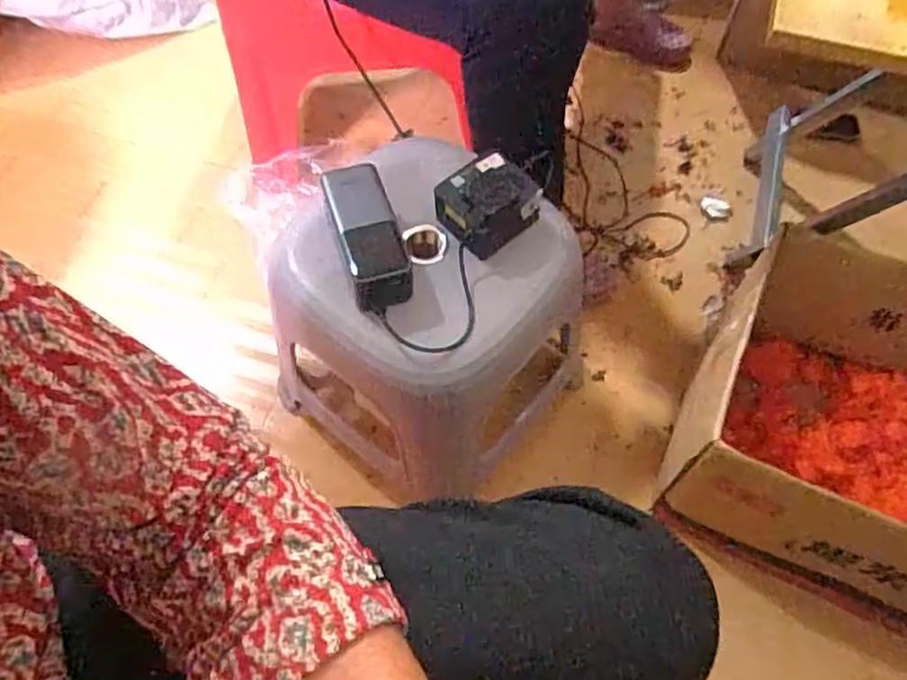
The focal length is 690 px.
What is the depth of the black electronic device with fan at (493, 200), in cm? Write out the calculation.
Edge pixels: (448, 231), (525, 171)
Actual size ≈ 9.2 cm
Size in pixels = √((525 − 448)² + (231 − 171)²) = 98 px
Depth = focal length × actual size ÷ size in pixels = 690 × 9.2 ÷ 98 = 64.8 cm
